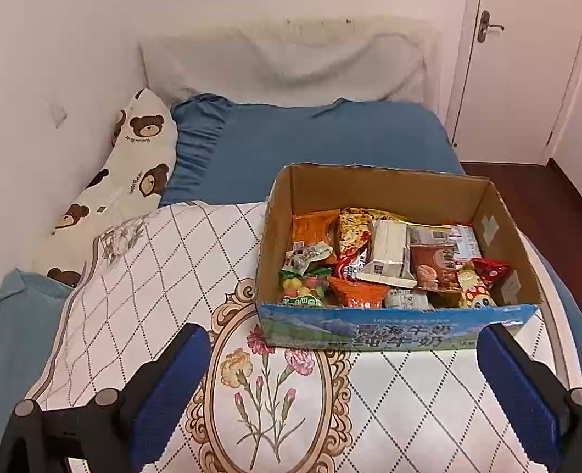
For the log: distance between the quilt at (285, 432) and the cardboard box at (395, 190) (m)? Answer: Roughly 0.376 meters.
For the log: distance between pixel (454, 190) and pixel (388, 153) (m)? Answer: Roughly 0.822 meters.
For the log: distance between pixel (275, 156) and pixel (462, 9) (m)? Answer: Roughly 1.200 meters.
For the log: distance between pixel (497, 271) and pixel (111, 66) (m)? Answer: Roughly 1.599 meters.
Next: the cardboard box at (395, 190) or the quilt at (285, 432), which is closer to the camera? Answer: The quilt is nearer the lens.
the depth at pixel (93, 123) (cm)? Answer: 116.7 centimeters or so.
